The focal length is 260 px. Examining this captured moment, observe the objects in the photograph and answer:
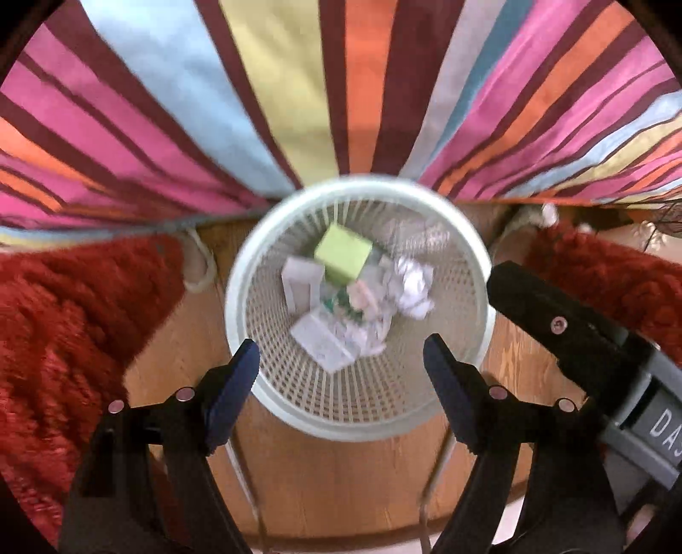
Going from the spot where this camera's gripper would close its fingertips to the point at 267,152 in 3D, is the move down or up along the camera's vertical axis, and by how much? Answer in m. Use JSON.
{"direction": "up", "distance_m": 0.106}

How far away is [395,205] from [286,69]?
171 millimetres

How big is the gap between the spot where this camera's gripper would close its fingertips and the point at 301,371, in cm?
19.3

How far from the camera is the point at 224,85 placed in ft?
0.248

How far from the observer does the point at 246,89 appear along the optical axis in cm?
8.2

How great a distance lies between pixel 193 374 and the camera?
452mm

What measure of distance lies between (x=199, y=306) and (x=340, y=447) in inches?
16.46

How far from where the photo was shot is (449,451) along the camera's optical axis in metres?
0.487

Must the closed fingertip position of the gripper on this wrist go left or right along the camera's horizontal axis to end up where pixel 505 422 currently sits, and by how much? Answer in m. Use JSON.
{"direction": "right", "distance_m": 0.049}

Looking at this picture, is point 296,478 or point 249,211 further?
point 296,478

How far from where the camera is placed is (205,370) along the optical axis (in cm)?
45.3

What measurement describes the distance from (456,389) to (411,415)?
19.8 centimetres

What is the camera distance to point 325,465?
0.493m

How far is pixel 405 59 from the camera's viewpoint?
0.242 ft

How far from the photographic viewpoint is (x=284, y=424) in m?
0.475

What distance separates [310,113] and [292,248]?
0.200m

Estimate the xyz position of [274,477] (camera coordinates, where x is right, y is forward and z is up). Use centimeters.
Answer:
(-16.3, 49.3, -49.6)

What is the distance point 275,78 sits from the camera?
0.080 meters

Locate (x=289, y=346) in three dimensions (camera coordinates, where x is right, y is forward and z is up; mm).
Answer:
(-64, 319, -89)

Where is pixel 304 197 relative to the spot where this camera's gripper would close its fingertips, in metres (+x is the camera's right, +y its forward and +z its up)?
(-0.029, 0.074, 0.099)

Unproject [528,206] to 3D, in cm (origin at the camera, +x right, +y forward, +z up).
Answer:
(35.9, 39.4, 13.3)

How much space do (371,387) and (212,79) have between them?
328 millimetres

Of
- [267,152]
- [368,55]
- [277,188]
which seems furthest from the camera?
[277,188]

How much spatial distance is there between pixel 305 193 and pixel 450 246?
0.490ft

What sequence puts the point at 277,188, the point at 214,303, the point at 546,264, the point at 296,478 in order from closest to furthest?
the point at 277,188, the point at 546,264, the point at 214,303, the point at 296,478

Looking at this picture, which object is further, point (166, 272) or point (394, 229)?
point (394, 229)

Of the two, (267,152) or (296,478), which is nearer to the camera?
(267,152)
